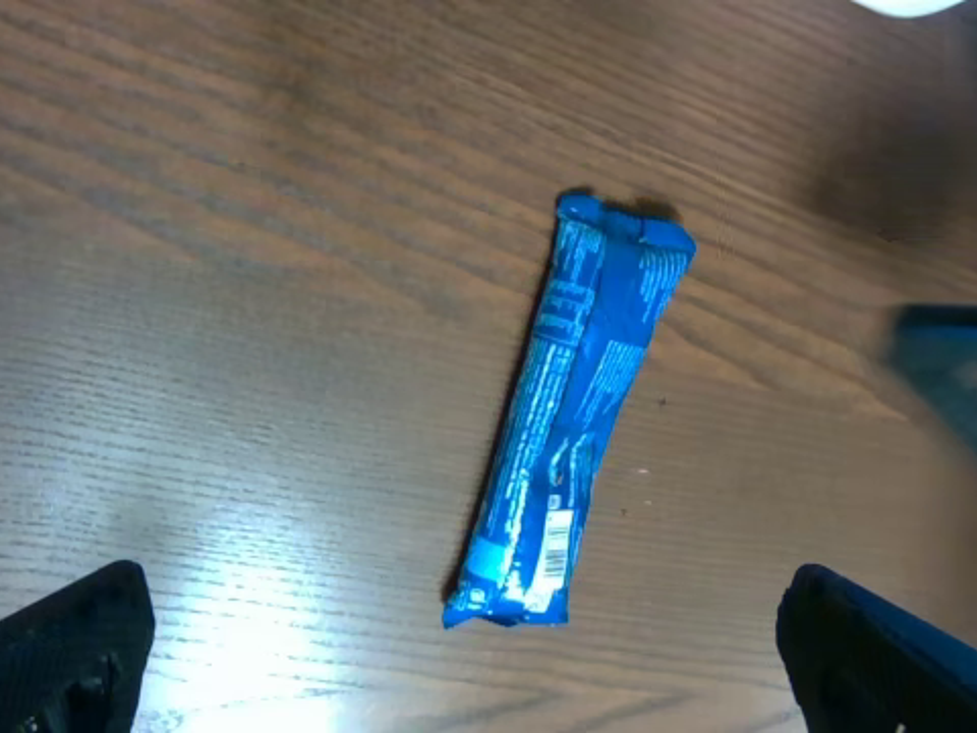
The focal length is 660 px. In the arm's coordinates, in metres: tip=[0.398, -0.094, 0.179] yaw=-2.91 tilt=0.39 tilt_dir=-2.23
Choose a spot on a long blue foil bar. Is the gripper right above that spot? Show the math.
Long blue foil bar: pixel (621, 261)
Where the gripper would land: (317, 357)
Gap right in the image ~ 0.120 m
Gap up in the image ~ 0.039 m
Image right, in the arm's axes = (cos(yaw), sin(yaw)) = (cos(-2.91), sin(-2.91)) = (-0.973, -0.230)
Image up, in the arm's axes = (-sin(yaw), cos(yaw)) = (0.230, -0.973)
Move = gap right * image right + gap up * image up = 0.120 * (-0.973, -0.230) + 0.039 * (0.230, -0.973) = (-0.108, -0.066) m
Goal = tip + move = (0.398, -0.094) + (-0.108, -0.066) = (0.290, -0.160) m
Distance to move = sqrt((-0.108)**2 + (-0.066)**2) = 0.127 m
Lined up (within 0.02 m)? 0.127 >= 0.02, so no
